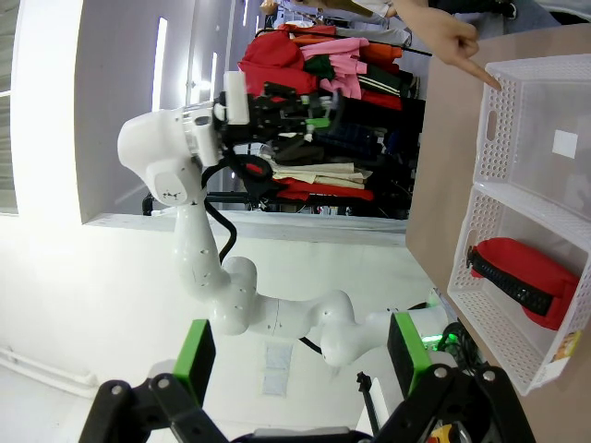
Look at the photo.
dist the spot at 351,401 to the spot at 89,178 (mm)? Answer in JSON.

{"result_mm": 2666}

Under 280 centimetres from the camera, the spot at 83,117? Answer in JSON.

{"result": true}

